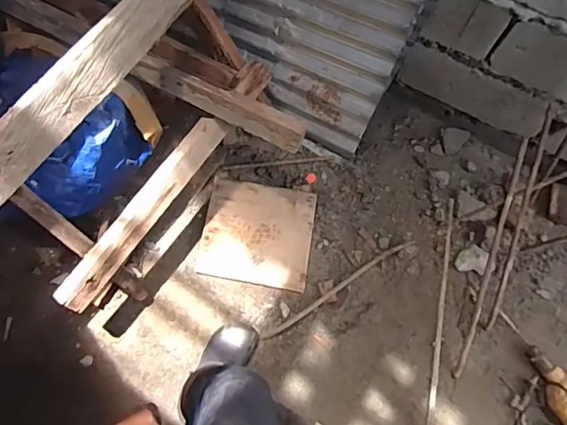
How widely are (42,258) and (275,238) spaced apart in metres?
0.650

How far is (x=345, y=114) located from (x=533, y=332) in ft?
2.374

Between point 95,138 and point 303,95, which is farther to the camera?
point 303,95

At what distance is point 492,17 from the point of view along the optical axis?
1.073 meters

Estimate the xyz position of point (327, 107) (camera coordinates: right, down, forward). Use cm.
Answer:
(11.6, -29.0, 132.2)

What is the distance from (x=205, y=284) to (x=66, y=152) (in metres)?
0.511

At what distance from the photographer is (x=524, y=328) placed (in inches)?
53.78

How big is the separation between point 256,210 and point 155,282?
34.0cm

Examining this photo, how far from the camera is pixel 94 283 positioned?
1114mm

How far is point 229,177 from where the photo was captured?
4.690 ft

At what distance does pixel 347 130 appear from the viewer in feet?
4.429

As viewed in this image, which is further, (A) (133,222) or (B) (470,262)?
(B) (470,262)

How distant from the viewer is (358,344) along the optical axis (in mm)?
1330

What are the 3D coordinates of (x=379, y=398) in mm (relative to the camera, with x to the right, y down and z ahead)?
(224, 439, 1300)

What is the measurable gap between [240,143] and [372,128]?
16.10 inches

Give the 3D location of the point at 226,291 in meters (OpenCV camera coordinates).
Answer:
(-0.162, 0.206, 1.358)

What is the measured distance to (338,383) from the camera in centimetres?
130.9

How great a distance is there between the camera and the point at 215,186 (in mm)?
1405

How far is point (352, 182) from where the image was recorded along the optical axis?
143.7 cm

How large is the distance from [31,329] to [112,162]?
50.2 centimetres

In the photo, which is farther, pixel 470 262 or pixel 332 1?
pixel 470 262
